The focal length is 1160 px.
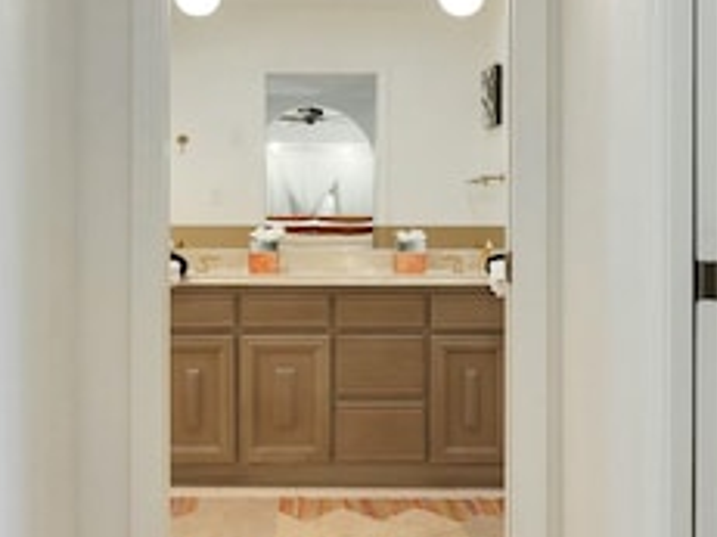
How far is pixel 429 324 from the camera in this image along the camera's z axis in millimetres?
5101

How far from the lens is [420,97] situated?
614 cm

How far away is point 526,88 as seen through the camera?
2.77m

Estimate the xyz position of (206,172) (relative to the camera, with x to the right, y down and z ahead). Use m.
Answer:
(-0.80, -0.51, 6.10)

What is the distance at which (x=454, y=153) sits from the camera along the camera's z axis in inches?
241

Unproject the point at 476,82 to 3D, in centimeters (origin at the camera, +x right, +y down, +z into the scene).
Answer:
(62, -98, 616)

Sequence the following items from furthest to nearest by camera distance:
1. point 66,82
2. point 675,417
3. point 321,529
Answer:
point 321,529 > point 66,82 > point 675,417

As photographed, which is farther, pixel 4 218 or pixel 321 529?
pixel 321 529

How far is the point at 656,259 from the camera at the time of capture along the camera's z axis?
6.17 feet

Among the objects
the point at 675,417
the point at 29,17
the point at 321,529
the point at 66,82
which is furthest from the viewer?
the point at 321,529

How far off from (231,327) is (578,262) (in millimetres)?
2746

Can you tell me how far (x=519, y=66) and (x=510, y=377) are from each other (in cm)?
74

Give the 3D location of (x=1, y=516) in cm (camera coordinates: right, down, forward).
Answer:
(-61, 42, 196)

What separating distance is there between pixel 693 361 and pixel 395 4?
14.8ft

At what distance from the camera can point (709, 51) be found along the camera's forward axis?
72.3 inches

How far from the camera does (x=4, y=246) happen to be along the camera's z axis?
195 cm

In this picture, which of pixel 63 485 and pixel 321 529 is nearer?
pixel 63 485

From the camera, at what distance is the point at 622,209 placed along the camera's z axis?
6.90ft

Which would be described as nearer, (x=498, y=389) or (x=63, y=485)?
(x=63, y=485)

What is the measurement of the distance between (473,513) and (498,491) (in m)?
0.37

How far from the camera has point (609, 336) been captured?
7.27 feet

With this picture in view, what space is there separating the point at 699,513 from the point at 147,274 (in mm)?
1427

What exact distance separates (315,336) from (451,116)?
1666mm
